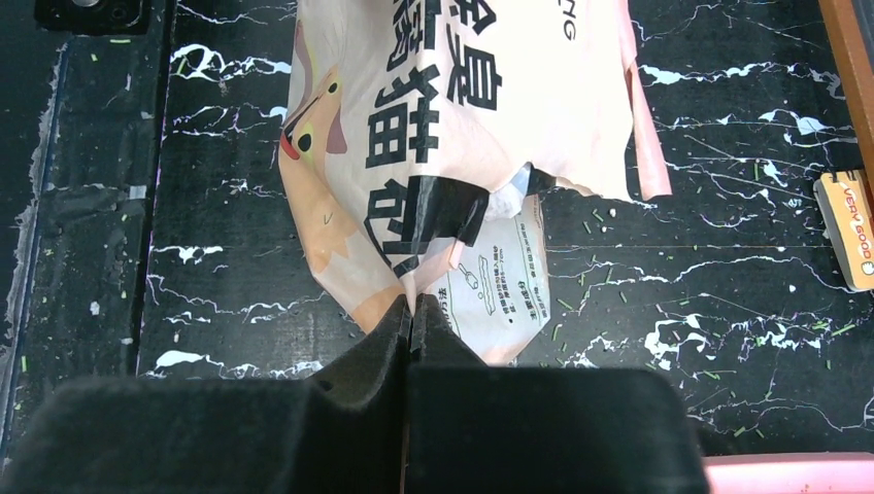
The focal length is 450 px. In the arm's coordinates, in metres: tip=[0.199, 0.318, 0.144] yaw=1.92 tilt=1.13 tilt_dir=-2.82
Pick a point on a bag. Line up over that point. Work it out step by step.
Bag: at (468, 103)
Spot straight below the gripper: (414, 304)
Gap right in the picture ≈ 0.015 m
Gap up in the picture ≈ 0.053 m
Picture right, in the arm's axes = (cos(yaw), sin(yaw)) = (cos(1.92), sin(1.92)) = (-0.342, 0.940)
Picture up, in the arm's axes = (-sin(yaw), cos(yaw)) = (-0.940, -0.342)
Move = gap right * picture right + gap up * picture up = 0.015 * (-0.342, 0.940) + 0.053 * (-0.940, -0.342) = (-0.055, -0.004) m
Target = tip + move = (0.199, 0.318) + (-0.055, -0.004) = (0.144, 0.314) m
Distance to move = sqrt((-0.055)^2 + (-0.004)^2) = 0.055 m
Lined up already (within 0.02 m)? 0.055 >= 0.02, so no
